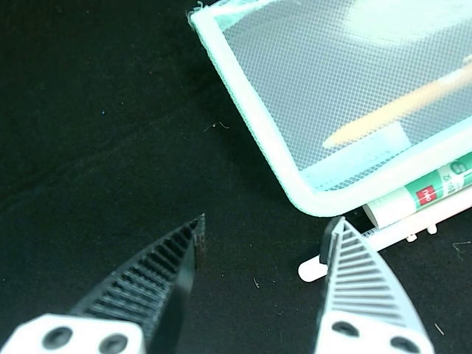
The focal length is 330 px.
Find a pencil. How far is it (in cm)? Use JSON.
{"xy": [399, 110], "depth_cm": 18.1}
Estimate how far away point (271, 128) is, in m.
0.167
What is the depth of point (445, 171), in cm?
17.1
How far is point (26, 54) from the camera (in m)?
0.199
